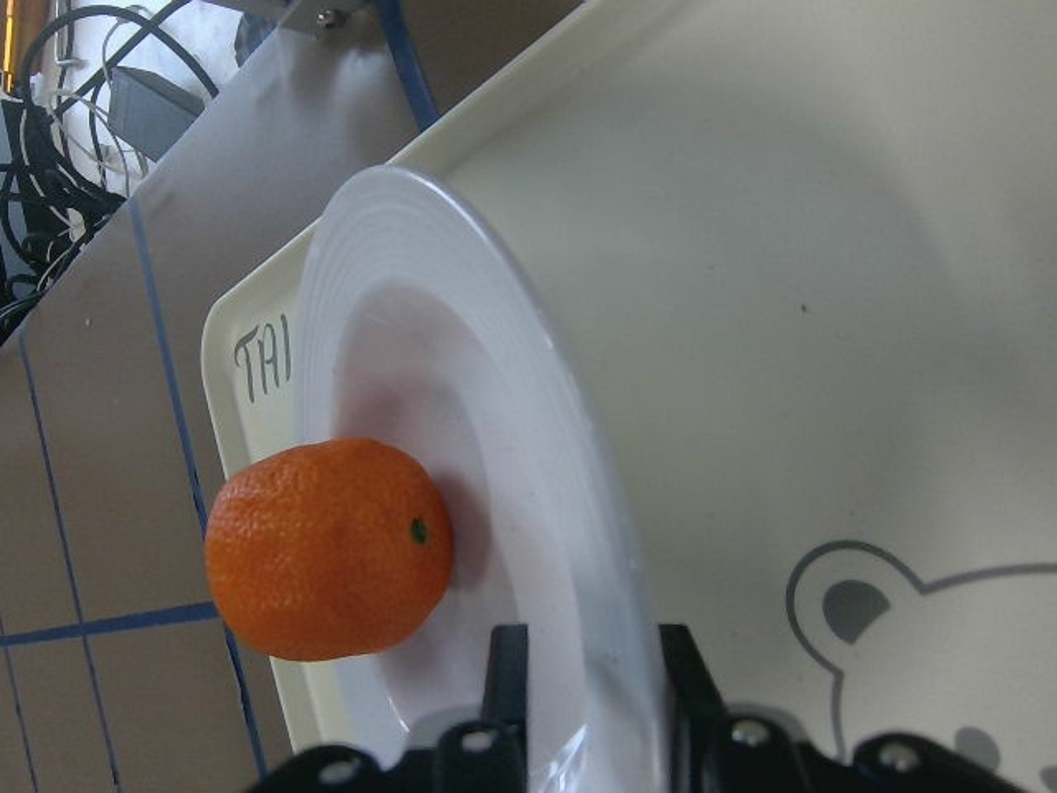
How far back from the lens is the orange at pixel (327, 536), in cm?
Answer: 20.8
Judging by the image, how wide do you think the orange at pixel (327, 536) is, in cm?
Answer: 7.1
